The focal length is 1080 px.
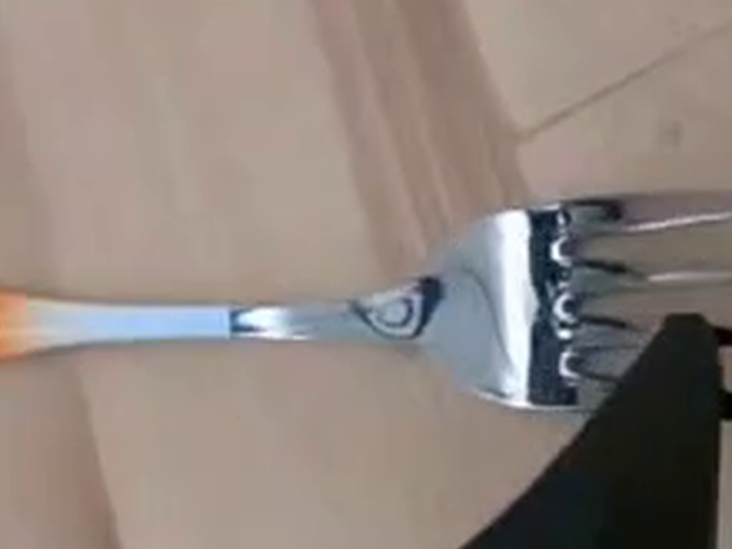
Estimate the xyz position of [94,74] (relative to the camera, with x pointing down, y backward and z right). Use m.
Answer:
(-0.034, -0.194, -0.044)

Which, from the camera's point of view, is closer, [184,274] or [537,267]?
[537,267]

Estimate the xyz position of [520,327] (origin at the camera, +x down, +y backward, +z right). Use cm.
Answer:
(0.7, -13.4, 1.9)

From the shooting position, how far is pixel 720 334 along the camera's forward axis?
3.81 inches

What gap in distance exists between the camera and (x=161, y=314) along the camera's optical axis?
177 millimetres

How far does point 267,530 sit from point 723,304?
0.080m

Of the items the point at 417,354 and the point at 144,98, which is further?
the point at 144,98

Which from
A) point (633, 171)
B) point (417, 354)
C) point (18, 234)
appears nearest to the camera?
point (633, 171)

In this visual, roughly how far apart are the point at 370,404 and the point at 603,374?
3.8 cm

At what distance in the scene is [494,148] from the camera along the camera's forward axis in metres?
0.140

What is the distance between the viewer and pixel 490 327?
0.137 metres

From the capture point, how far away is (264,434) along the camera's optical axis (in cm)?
16.8

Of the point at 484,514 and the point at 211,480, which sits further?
the point at 211,480

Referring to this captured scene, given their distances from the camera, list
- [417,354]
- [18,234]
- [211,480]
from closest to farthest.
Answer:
[417,354], [211,480], [18,234]

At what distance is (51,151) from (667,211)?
119mm

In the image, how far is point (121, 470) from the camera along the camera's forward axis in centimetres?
18.9

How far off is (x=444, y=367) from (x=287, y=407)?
30 millimetres

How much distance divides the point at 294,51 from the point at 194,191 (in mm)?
29

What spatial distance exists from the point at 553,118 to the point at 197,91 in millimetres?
66

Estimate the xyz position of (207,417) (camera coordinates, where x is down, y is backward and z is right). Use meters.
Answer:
(0.021, -0.176, -0.023)

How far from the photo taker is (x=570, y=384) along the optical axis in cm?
13.1

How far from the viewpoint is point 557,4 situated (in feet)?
0.438

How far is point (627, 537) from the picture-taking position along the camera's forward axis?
0.202ft
